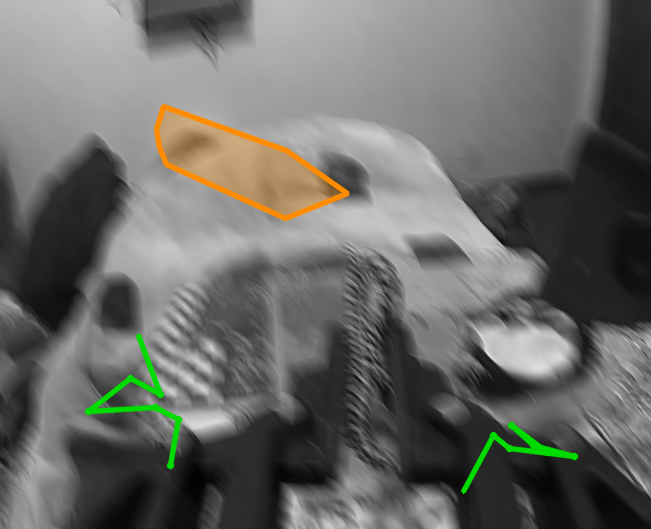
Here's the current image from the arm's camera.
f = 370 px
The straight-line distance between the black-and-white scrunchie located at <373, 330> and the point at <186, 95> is 1429 mm.
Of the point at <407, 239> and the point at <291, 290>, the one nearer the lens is the point at <291, 290>.
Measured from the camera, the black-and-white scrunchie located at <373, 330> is 119 mm away.
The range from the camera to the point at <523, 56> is 1452 mm.
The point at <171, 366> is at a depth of 320 mm.
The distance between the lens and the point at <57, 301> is 599 mm.
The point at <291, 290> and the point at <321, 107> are 1296 mm apart.
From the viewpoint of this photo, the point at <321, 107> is 1415 mm away.
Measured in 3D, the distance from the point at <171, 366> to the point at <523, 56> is 1958 mm.
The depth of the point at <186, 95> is 1255 mm.
